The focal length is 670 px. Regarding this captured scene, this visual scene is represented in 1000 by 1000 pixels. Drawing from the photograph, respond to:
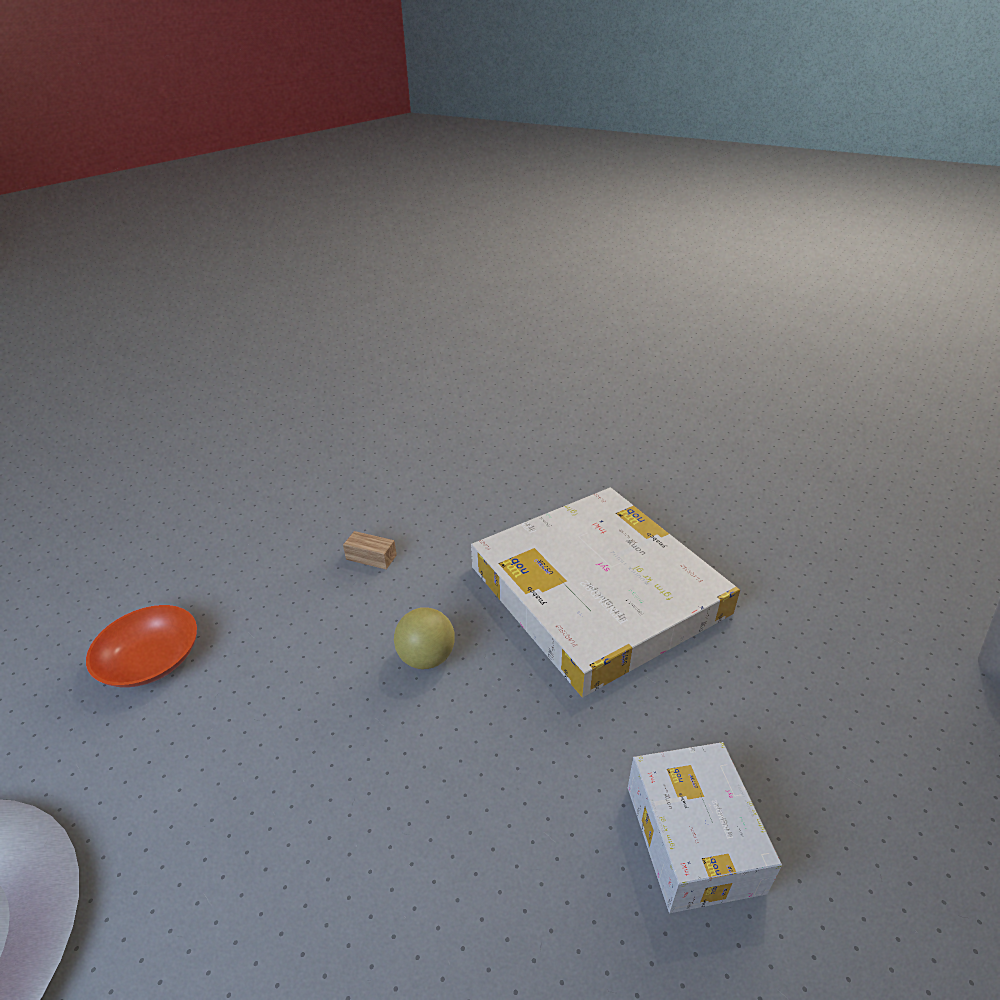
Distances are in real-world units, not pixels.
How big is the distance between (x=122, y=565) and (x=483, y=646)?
43.8 cm

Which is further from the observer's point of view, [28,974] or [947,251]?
[947,251]

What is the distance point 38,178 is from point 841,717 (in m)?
2.881

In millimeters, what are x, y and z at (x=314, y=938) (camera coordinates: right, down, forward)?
(-129, 304, 465)

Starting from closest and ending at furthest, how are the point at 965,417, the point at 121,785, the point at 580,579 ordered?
the point at 121,785 < the point at 580,579 < the point at 965,417

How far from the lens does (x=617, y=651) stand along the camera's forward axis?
61.4cm

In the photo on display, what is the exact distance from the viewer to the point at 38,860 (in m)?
0.499

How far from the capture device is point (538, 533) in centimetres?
74.8

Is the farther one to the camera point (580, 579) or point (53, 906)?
point (580, 579)

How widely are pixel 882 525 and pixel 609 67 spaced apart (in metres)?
2.815

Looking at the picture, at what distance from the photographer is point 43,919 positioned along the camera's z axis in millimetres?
467

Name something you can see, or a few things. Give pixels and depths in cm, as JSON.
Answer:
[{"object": "ball", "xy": [424, 638], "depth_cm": 61.2}]

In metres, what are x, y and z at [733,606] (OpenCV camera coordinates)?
(0.239, 0.109, 0.686)

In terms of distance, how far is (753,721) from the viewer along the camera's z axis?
595 mm

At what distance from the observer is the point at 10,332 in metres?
1.319

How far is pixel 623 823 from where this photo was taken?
52.4 centimetres

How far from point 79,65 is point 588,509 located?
264.6 centimetres

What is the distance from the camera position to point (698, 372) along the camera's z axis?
112.9cm
